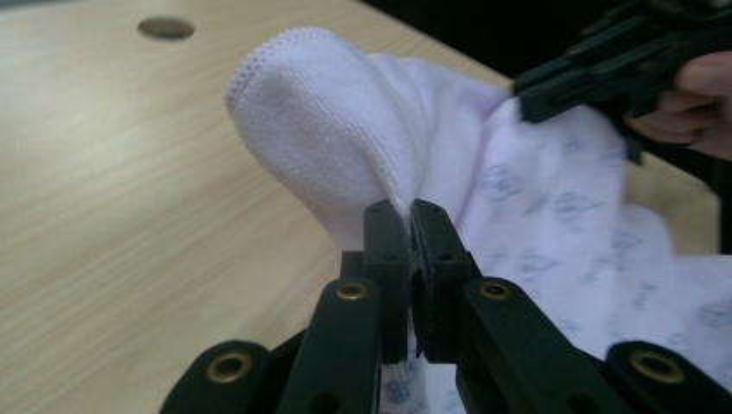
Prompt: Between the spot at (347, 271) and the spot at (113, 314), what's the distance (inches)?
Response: 6.3in

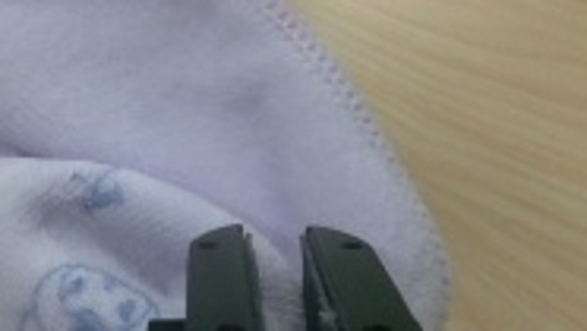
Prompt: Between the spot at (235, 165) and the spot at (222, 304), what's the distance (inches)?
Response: 2.7in

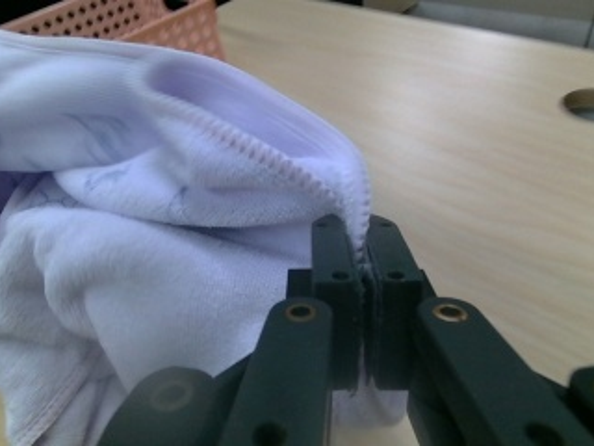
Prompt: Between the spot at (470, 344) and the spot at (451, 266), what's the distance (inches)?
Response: 7.4in

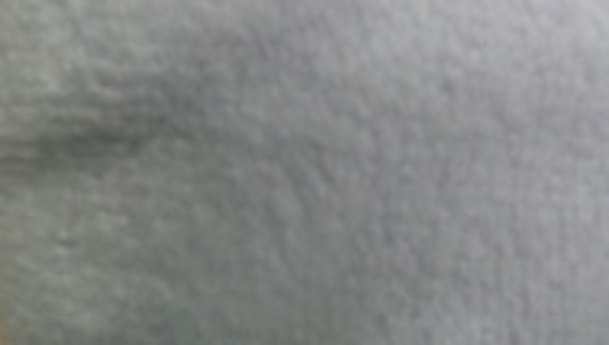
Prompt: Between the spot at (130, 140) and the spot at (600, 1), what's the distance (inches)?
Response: 1.5in

